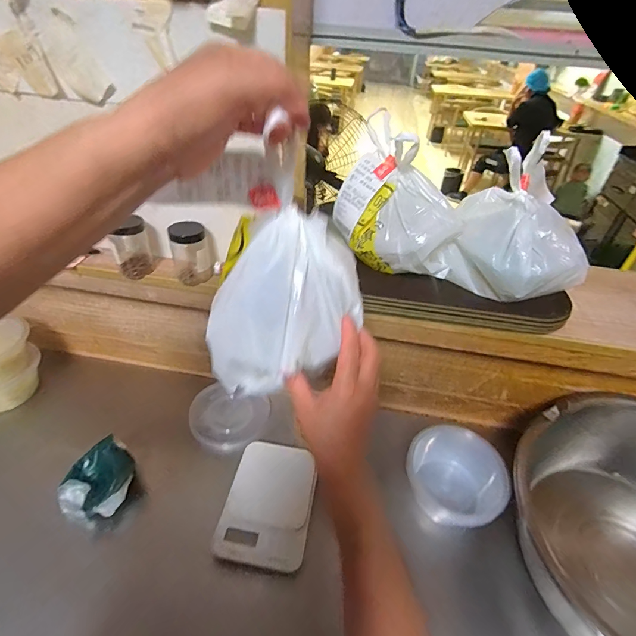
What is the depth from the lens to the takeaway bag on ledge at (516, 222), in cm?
55.8
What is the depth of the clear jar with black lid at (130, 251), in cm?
63.9
